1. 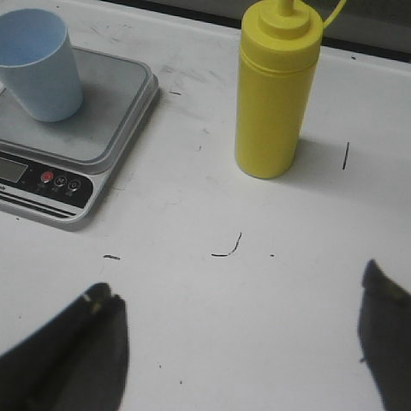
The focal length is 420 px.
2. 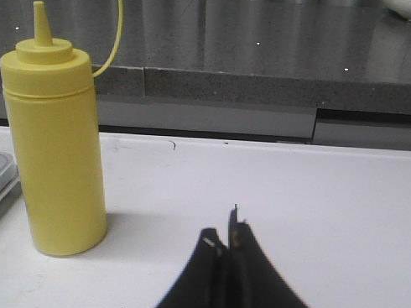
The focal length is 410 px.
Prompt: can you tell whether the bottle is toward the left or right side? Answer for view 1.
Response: right

